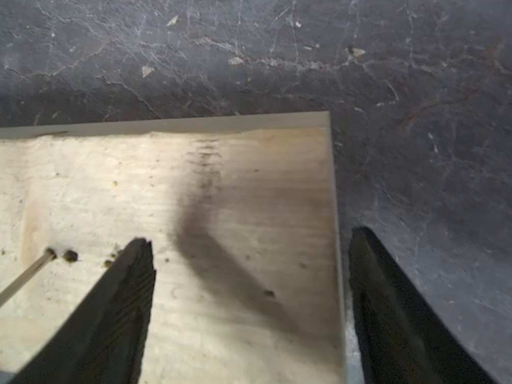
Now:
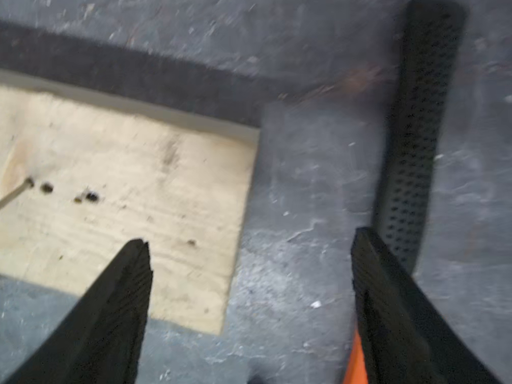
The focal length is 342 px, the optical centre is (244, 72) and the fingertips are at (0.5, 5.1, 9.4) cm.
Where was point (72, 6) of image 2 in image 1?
[331, 42]
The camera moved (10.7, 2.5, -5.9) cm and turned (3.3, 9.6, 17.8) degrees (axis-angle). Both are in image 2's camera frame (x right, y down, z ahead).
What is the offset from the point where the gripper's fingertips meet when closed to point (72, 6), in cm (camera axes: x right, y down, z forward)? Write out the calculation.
In image 1: (331, 42)
Lens distortion: small
With the camera's turn undone = (331, 42) rotated by (-3.3, -9.6, -17.8) degrees = (263, 46)
Parallax in x = 263 - 72 = 191 px
Pixels from centre = 263 - 244 = 19 px
Depth = (focal length × move right - pixels from centre × move ahead) / parallax = (342 × 10.7 - 19 × (-5.9)) / 191 = (3659.4 - (-112.1)) / 191 = 3771.5 / 191 = 19.7 cm
Right of the camera ≈ -9.9 cm
Down from the camera ≈ -3.5 cm
Offset = (right, down, depth) - fingertips = (-9.9, -3.5, 19.7) - (0.5, 5.1, 9.4) = (-10.4, -8.6, 10.3) cm
Between the fingers? no
